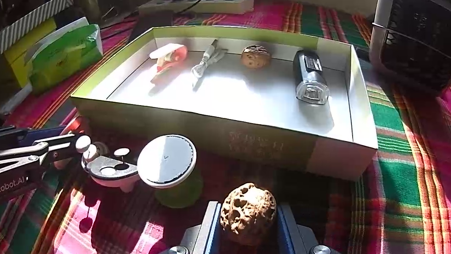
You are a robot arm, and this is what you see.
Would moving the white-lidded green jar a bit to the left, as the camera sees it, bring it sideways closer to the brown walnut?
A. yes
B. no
B
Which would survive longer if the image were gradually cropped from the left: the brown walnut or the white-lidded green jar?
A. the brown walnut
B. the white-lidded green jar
A
